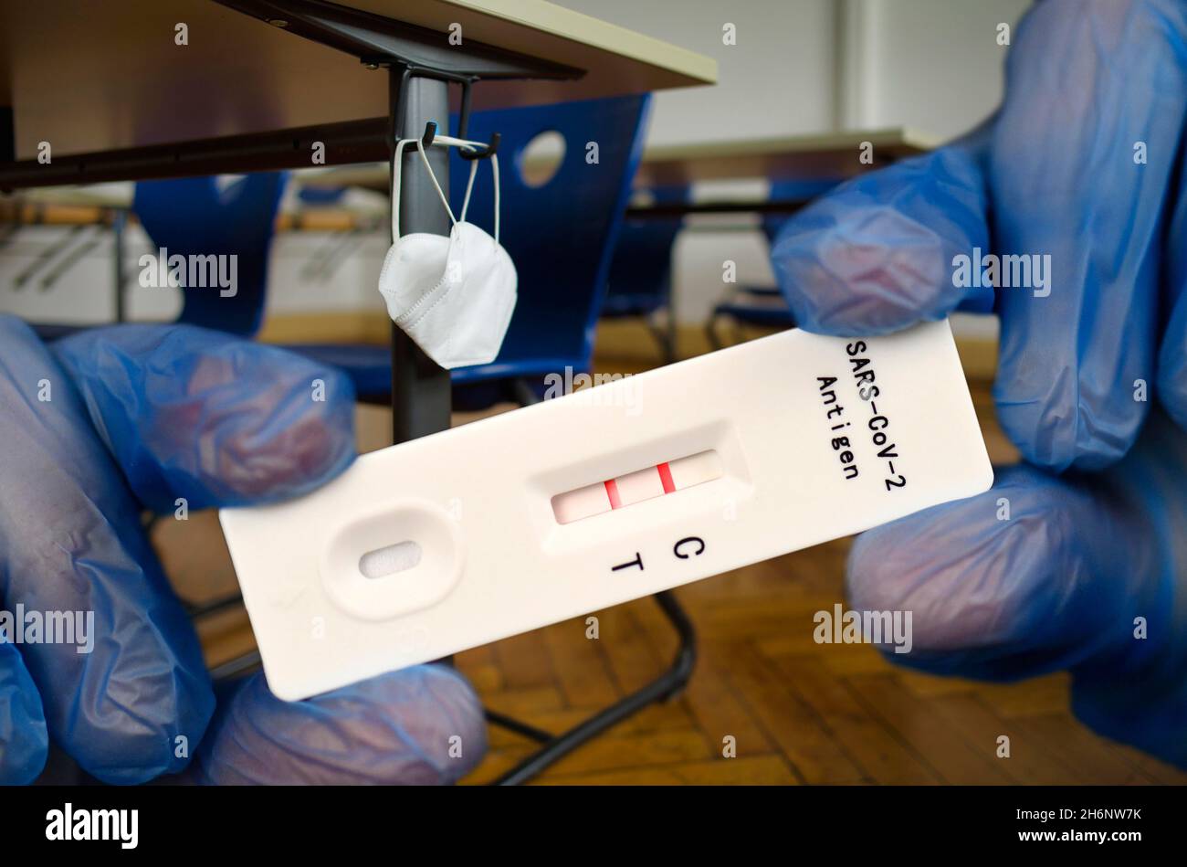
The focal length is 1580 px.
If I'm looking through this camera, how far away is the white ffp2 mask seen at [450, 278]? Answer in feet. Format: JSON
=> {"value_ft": 3.8}
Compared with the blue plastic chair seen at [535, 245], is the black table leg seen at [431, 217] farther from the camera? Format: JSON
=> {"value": false}
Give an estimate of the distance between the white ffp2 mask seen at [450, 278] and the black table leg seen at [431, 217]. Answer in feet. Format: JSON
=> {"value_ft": 0.3}
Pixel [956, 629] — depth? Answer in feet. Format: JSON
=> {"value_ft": 3.4}
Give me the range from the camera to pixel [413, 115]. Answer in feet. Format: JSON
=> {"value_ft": 4.0}
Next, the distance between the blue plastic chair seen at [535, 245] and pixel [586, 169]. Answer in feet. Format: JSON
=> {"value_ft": 0.4}
